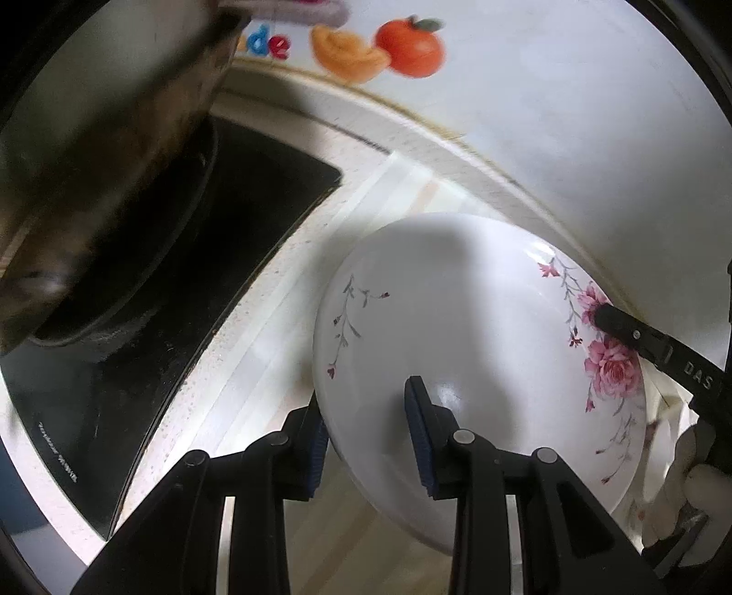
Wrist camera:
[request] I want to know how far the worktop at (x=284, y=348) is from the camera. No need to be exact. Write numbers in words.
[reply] eighteen centimetres
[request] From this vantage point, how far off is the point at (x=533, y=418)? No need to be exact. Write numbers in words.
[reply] fifteen centimetres
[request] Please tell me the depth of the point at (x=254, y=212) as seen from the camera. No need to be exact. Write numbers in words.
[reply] twenty centimetres
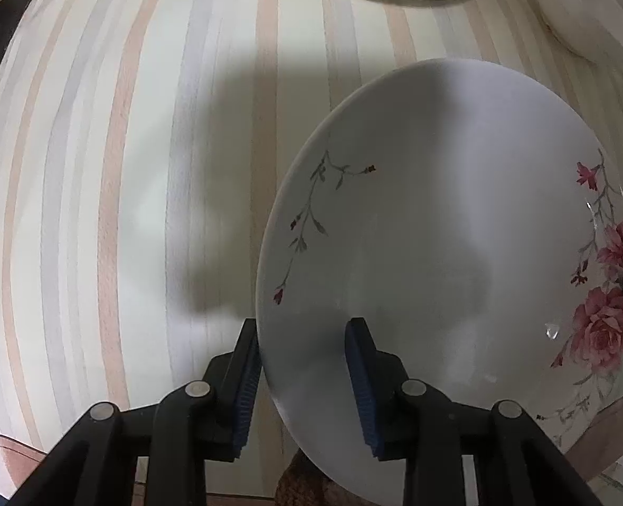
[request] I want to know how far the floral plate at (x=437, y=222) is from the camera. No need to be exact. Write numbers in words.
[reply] fourteen centimetres
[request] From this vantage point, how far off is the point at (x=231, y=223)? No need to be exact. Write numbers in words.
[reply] thirteen centimetres
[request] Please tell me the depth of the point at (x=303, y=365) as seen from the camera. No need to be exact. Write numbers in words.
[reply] twelve centimetres
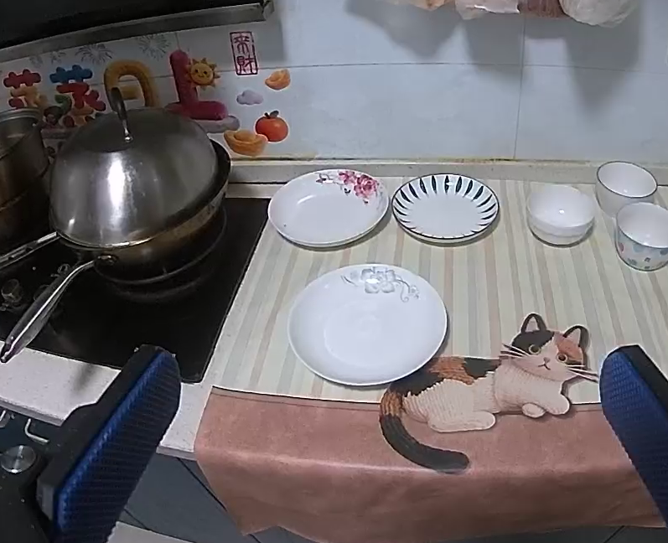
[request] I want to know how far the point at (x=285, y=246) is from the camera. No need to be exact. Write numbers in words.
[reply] eighty-two centimetres
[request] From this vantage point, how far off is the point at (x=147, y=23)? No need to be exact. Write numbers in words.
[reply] sixty-nine centimetres
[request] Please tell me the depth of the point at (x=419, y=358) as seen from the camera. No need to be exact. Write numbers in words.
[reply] sixty-two centimetres
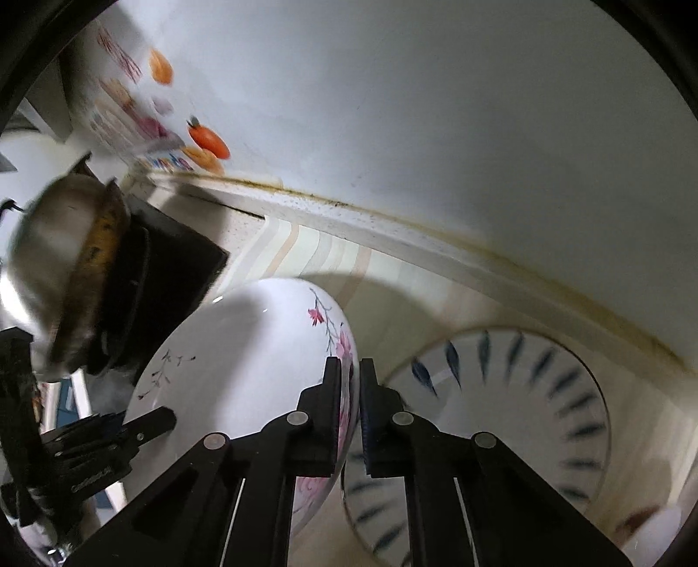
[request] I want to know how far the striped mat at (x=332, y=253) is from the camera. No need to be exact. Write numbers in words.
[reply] twenty-three centimetres
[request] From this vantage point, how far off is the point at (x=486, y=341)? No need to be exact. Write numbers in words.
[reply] sixteen centimetres
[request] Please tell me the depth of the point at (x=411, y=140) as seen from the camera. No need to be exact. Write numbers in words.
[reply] eleven centimetres
